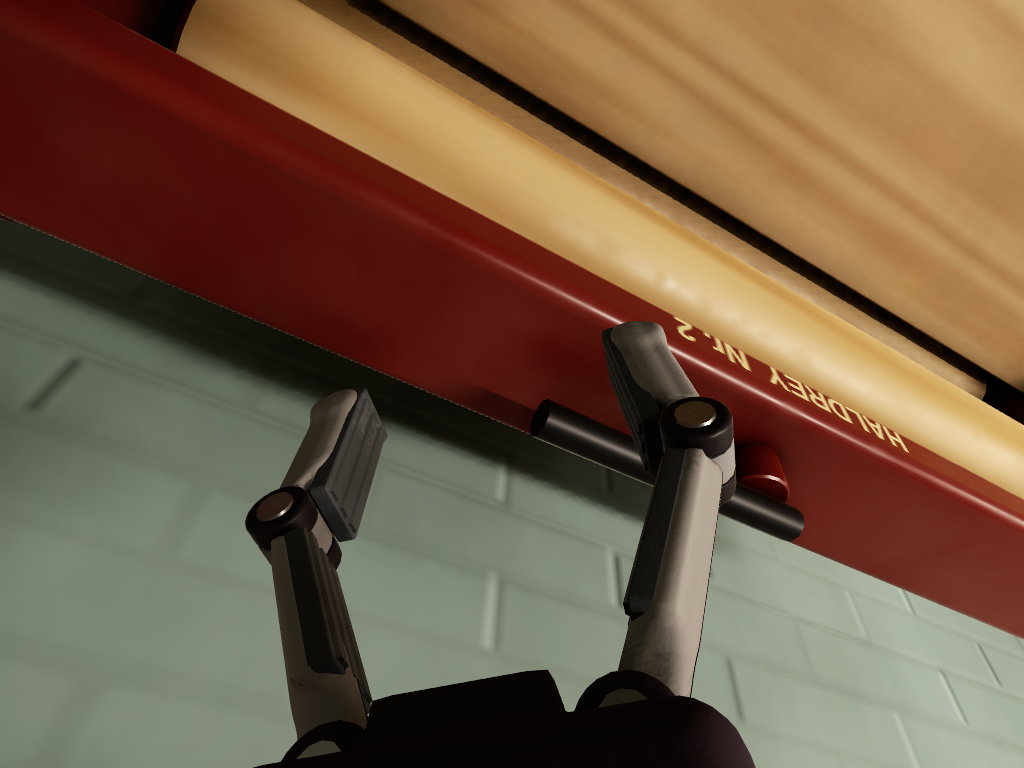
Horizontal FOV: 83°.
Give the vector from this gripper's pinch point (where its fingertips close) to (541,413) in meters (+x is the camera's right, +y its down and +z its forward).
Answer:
(0.016, 0.005, 0.094)

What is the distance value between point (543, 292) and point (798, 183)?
24.1 cm

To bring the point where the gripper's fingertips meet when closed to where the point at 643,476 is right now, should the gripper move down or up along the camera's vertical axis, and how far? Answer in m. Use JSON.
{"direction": "down", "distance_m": 0.031}

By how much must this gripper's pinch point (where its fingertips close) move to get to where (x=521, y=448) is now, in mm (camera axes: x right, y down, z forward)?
(15, 60, 464)

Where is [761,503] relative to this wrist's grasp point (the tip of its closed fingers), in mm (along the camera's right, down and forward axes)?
(112, 45, 117)

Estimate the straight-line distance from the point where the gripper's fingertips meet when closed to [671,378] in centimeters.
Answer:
4.1

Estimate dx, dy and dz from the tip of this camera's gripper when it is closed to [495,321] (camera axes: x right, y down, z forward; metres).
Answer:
(-0.001, -0.031, 0.096)

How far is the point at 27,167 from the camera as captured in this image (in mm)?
193

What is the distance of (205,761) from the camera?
0.312 metres

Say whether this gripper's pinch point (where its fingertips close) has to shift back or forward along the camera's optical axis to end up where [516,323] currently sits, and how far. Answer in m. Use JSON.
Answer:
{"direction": "forward", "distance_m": 0.096}

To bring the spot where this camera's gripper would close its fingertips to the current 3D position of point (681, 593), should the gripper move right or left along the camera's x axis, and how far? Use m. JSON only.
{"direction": "right", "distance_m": 0.026}

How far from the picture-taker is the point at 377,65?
266mm

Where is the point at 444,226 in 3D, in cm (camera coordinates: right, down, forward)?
(-2.4, -5.6, 20.3)

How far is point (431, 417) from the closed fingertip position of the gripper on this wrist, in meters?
0.437

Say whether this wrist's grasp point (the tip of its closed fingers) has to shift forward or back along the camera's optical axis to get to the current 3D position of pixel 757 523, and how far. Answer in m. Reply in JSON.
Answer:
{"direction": "forward", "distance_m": 0.118}

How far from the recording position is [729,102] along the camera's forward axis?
333mm

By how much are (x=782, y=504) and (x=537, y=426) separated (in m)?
0.119

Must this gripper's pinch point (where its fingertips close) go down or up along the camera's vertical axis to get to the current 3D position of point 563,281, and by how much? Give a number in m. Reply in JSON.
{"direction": "up", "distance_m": 0.045}

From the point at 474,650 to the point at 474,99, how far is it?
377 mm

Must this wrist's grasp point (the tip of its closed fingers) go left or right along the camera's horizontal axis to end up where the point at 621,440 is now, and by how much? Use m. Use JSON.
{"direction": "right", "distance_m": 0.048}
